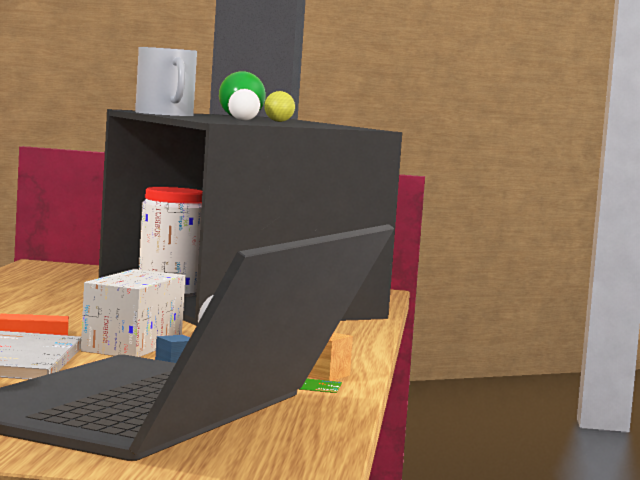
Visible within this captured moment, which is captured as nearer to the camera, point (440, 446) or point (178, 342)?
point (178, 342)

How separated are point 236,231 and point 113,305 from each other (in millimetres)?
274

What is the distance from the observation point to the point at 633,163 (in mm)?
4231

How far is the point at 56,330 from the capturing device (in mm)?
1656

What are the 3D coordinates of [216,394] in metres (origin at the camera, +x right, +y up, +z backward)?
(-0.090, -0.135, -1.238)

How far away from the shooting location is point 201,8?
14.121 feet

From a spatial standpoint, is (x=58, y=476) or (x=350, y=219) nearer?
(x=58, y=476)

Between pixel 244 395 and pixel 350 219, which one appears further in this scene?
pixel 350 219

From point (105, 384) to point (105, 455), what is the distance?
215 millimetres

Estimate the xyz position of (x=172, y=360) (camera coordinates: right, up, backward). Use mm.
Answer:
(-157, -128, -1511)

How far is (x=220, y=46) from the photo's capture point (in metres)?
2.872

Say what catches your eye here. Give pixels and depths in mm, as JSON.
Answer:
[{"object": "jar", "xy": [172, 233], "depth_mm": 1933}, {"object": "ball", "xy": [279, 106], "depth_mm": 1971}]

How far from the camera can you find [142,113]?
195.9 cm

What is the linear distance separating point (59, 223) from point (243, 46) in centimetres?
75.5

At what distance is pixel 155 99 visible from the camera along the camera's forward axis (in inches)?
77.15

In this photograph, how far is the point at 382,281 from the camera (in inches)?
75.98

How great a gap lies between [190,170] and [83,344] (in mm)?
565

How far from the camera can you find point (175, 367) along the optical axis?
1.137 meters
